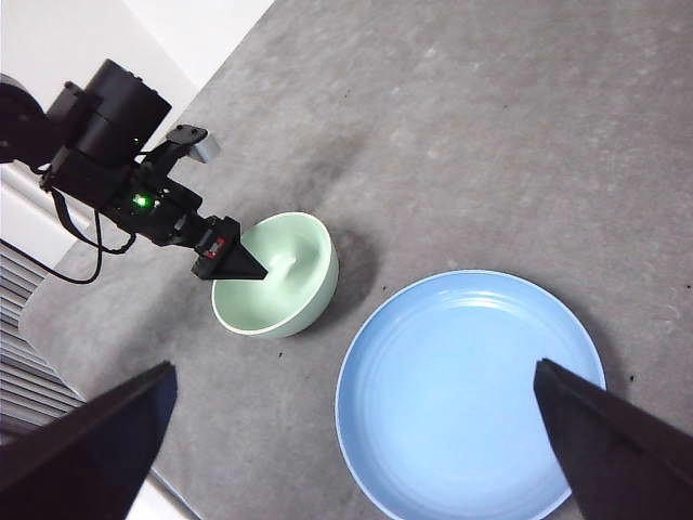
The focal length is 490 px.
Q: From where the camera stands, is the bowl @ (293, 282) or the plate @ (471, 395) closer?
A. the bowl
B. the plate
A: B
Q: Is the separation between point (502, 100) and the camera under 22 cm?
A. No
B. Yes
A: A
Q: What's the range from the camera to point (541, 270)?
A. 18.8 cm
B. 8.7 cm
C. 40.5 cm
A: C
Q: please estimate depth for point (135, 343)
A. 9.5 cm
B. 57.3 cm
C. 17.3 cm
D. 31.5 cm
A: B
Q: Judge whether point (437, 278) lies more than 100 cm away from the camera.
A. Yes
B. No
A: B
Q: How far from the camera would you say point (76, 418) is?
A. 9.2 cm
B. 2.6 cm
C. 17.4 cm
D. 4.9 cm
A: A
